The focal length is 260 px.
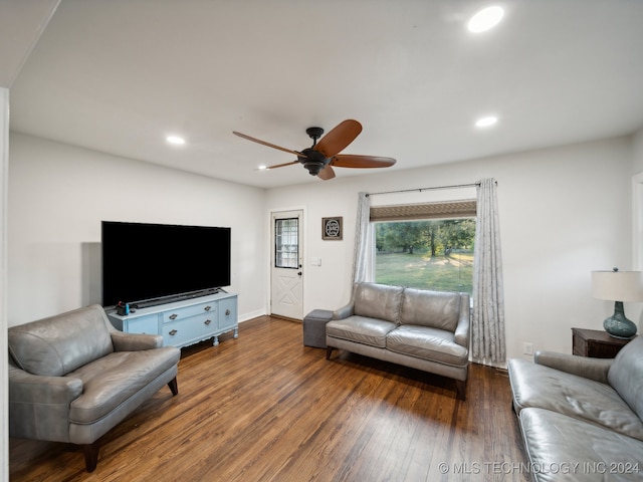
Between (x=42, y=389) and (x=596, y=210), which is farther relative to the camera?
(x=596, y=210)

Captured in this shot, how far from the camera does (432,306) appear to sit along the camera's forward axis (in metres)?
3.29

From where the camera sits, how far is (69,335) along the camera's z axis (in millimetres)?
2178

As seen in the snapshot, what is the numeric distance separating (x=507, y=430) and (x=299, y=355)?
224cm

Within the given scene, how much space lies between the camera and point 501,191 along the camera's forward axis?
3219 millimetres

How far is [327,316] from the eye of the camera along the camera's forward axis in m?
3.73

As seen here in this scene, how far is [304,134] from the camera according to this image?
2.56 metres

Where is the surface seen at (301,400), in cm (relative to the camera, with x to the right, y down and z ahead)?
(-19, 152, 248)

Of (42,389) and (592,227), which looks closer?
(42,389)

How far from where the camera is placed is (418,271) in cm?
398

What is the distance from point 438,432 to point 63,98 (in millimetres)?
3885

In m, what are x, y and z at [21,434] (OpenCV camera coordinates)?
(-1.98, 1.28, 1.72)

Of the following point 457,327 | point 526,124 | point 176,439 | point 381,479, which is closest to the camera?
point 381,479

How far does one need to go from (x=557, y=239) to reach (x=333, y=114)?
2.86 metres

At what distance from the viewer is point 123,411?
6.24 ft

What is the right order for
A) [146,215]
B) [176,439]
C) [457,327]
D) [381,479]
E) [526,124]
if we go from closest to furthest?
[381,479] → [176,439] → [526,124] → [457,327] → [146,215]

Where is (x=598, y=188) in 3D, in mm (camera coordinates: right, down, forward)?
(2926, -558, 2752)

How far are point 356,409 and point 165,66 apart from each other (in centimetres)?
299

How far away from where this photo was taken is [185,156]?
10.8ft

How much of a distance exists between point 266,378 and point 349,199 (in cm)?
290

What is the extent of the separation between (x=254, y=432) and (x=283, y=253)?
3438 millimetres

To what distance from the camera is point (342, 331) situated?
3207 millimetres

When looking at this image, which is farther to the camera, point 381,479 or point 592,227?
point 592,227
